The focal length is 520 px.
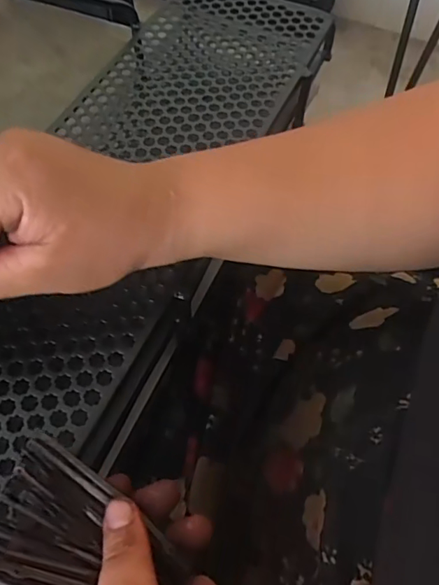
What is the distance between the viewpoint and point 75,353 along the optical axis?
0.284 meters

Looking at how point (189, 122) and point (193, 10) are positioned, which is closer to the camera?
point (189, 122)

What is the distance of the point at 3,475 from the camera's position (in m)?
0.251

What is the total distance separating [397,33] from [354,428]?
1462 mm

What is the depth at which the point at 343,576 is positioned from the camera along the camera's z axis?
0.792ft

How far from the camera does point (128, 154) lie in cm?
35.2

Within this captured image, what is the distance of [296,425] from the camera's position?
333 mm

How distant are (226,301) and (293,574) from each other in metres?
0.221

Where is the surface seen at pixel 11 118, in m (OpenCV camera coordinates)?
(-0.201, -0.168, 0.482)

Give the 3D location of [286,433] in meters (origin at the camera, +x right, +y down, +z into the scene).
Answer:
(0.042, 0.088, 0.334)

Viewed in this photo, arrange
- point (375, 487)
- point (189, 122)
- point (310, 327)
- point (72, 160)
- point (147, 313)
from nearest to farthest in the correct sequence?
point (72, 160) → point (375, 487) → point (147, 313) → point (189, 122) → point (310, 327)

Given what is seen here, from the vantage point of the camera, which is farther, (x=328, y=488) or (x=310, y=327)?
(x=310, y=327)

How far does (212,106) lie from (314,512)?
0.900 feet

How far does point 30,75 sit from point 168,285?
1.099 ft

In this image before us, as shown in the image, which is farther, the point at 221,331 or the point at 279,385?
the point at 221,331

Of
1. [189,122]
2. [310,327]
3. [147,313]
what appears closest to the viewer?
[147,313]

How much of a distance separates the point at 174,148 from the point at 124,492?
22.2 cm

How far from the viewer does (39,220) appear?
0.216 metres

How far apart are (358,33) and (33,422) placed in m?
1.474

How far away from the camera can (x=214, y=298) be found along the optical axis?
0.442m

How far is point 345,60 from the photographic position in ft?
4.341

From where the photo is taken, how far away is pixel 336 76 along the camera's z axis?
124.1 cm

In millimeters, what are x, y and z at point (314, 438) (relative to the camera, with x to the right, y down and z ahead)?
(56, 85, 311)
